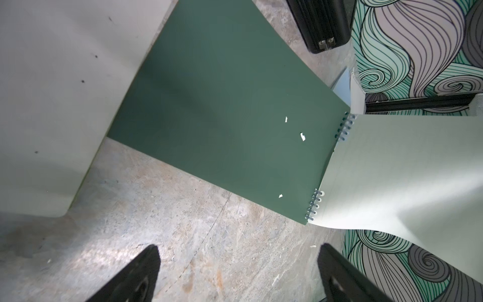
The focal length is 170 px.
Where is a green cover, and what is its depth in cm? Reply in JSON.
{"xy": [222, 80], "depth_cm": 16.8}
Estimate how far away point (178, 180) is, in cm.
14.5
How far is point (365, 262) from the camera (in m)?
0.637
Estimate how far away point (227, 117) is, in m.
0.176
